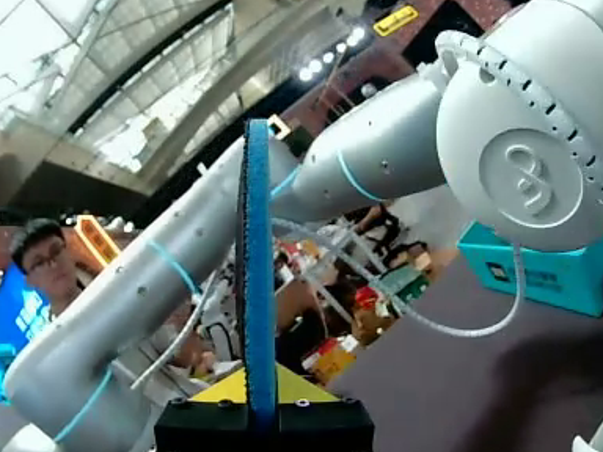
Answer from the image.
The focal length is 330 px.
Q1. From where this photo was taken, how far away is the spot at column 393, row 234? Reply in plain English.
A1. The spot at column 393, row 234 appears at a camera distance of 2.99 m.

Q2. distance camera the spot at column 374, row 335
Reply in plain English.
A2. The camera sees the spot at column 374, row 335 at a depth of 2.19 m.

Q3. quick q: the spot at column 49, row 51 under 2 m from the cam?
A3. No

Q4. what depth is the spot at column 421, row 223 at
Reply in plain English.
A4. The spot at column 421, row 223 lies at roughly 3.61 m from the camera.

